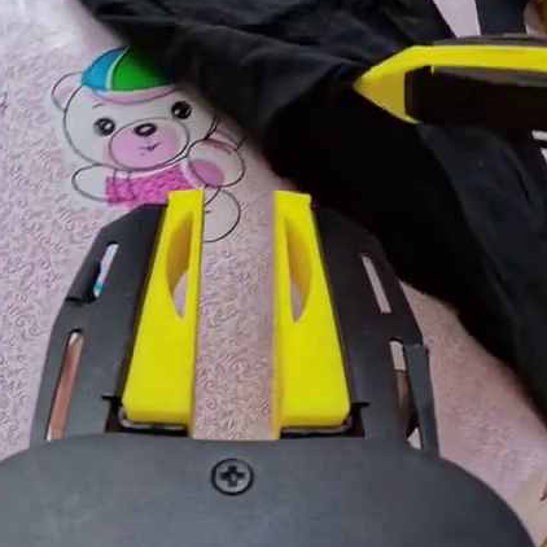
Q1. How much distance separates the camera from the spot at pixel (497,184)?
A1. about 9.8 in

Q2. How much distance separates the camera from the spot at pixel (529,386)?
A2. about 10.8 in

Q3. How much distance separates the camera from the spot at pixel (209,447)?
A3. about 2.2 in

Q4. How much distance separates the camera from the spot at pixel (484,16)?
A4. about 11.8 in

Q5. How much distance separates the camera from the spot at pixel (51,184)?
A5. about 6.2 in

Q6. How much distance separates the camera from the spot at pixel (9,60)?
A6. about 5.8 in

